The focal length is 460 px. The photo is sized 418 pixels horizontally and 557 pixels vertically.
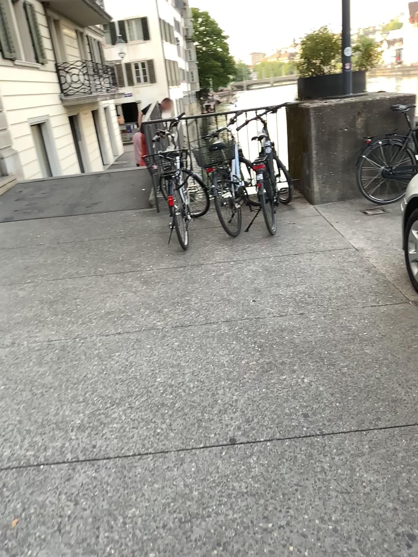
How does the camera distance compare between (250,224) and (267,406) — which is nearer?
(267,406)

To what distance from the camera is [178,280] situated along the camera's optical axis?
3.79 metres

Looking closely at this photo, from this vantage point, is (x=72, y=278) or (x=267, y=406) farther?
(x=72, y=278)

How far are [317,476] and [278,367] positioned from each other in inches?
29.9

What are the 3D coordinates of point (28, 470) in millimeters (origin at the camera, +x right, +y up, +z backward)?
(-776, -826, -1986)

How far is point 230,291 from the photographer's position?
3.48 m

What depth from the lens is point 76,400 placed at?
240 centimetres

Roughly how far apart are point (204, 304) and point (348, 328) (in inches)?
40.1

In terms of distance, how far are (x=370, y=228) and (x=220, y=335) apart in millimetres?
2337

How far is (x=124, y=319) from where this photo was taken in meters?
3.23

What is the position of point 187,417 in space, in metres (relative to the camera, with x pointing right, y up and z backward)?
(-0.11, -0.67, -2.20)

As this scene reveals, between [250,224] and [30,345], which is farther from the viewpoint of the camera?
[250,224]

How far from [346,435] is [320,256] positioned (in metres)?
2.17

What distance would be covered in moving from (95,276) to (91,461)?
228 cm

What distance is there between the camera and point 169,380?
2.49m

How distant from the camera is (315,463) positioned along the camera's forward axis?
6.14ft

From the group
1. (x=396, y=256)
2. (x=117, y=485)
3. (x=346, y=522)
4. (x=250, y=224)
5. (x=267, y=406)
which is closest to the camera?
(x=346, y=522)

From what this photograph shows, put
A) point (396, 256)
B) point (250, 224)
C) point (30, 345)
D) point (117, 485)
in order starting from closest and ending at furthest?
1. point (117, 485)
2. point (30, 345)
3. point (396, 256)
4. point (250, 224)

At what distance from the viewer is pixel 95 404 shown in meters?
2.36

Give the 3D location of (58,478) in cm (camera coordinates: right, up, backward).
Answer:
(-63, -84, -192)

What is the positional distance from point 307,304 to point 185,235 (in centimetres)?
176

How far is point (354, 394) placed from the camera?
7.38 ft

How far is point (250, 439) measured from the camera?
6.66ft
